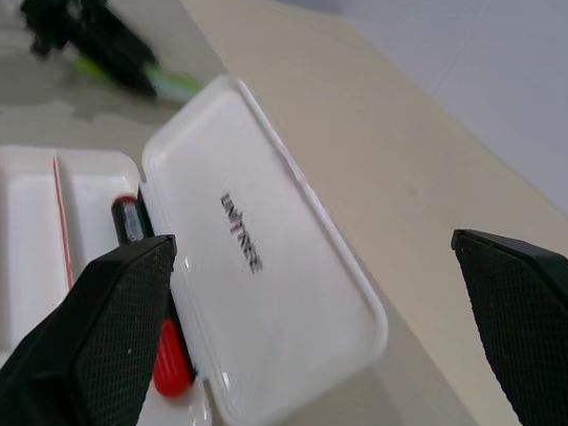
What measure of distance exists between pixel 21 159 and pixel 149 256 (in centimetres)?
21.1

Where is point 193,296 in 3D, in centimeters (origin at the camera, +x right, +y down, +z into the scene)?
(-4.7, 4.4, 21.5)

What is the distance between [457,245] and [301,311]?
0.092 metres

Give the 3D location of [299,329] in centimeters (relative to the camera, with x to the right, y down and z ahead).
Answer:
(0.7, 5.0, 17.8)

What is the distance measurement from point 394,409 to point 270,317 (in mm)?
107

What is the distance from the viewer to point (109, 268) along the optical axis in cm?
7.4

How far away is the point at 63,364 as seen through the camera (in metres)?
0.056

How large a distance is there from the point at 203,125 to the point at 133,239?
81 millimetres

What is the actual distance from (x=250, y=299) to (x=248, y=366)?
0.100 feet

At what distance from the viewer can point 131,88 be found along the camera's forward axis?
0.348 meters

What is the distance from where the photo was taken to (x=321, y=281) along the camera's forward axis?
0.586ft

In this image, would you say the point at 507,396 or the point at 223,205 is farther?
the point at 223,205

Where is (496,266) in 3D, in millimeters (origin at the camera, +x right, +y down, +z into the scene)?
(43, 11, 84)

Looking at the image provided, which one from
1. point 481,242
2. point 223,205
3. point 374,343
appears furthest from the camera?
point 223,205

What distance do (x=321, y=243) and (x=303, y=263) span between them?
0.012 m

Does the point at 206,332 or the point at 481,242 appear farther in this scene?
the point at 206,332

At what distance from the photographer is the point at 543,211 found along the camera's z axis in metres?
0.543

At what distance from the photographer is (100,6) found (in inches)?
12.07

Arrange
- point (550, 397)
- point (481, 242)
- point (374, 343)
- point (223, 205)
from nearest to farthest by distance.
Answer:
1. point (550, 397)
2. point (481, 242)
3. point (374, 343)
4. point (223, 205)

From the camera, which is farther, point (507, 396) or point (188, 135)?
point (188, 135)

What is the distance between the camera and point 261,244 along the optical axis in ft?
0.668

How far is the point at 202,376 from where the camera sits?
0.186m

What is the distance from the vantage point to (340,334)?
0.165 metres
